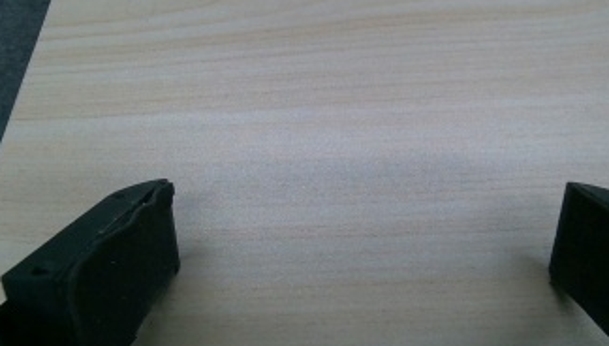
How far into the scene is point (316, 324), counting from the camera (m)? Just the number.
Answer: 0.092
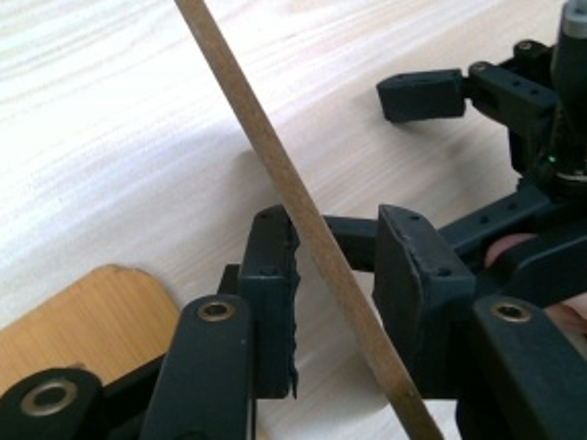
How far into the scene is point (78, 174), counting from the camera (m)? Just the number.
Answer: 0.191
